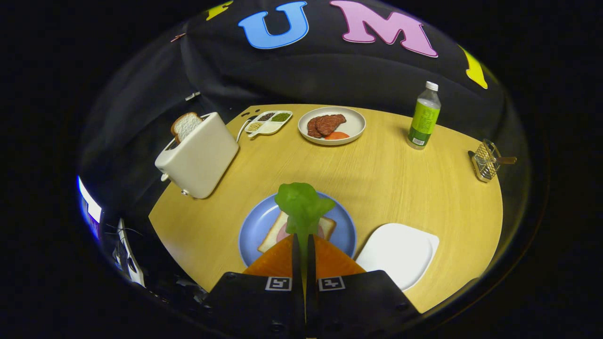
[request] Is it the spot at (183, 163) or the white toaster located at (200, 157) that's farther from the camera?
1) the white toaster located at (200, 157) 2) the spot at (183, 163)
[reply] 1
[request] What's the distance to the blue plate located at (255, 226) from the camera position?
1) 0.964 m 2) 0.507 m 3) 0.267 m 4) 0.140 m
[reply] 3
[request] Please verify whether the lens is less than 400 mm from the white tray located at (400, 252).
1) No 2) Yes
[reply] 2
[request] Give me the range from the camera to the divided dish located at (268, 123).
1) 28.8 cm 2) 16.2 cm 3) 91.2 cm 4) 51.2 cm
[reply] 4
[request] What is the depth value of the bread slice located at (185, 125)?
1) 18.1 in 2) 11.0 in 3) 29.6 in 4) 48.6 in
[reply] 2
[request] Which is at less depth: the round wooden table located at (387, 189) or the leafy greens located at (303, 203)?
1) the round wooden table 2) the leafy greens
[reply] 2
